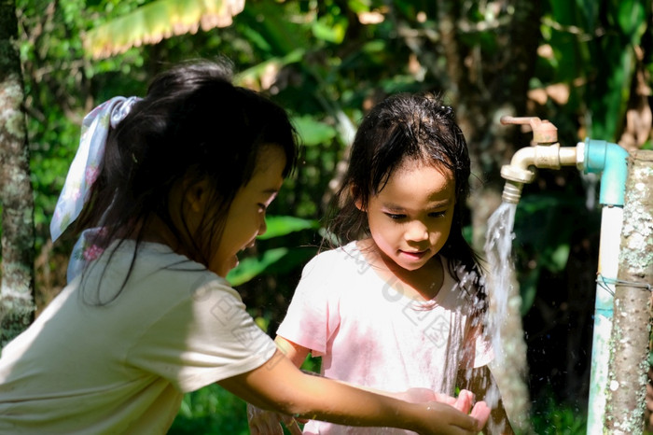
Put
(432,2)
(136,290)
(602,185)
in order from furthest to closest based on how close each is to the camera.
(432,2) → (602,185) → (136,290)

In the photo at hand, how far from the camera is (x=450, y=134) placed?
2.03 metres

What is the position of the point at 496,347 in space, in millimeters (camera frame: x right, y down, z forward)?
(435, 333, 2115)

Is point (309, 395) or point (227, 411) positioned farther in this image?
point (227, 411)

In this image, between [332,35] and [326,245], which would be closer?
[326,245]

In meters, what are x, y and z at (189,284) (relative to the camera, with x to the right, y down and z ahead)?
(-0.24, 0.12, 1.48)

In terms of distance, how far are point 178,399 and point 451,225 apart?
874 millimetres

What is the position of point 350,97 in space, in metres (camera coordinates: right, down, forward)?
(0.16, -0.81, 5.57)

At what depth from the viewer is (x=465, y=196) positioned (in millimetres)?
2139

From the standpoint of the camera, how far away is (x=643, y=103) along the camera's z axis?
189 inches

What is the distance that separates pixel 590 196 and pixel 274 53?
2.47 metres

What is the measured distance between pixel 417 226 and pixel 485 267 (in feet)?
1.64

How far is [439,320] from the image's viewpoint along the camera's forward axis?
202 centimetres

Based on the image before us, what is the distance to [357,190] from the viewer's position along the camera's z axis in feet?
6.89

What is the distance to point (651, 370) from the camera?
4.57 metres

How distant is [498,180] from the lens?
4238 mm

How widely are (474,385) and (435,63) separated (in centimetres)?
337

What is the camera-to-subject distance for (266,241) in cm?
625

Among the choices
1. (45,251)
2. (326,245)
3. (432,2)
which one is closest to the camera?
(326,245)

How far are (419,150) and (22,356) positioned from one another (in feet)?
3.27

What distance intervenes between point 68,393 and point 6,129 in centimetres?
159

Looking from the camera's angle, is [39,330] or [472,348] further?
[472,348]

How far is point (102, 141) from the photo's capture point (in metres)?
1.77
